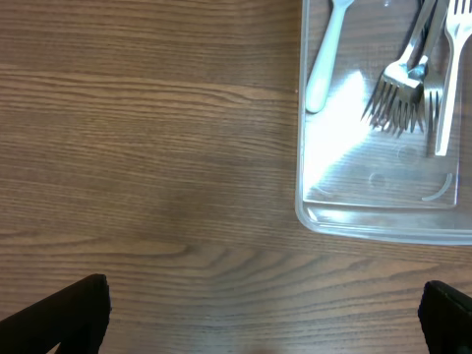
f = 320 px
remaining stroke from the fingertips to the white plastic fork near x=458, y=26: 26.9 centimeters
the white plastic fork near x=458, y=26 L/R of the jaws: right
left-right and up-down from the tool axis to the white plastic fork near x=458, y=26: right 18.5 centimeters / up 7.0 centimeters
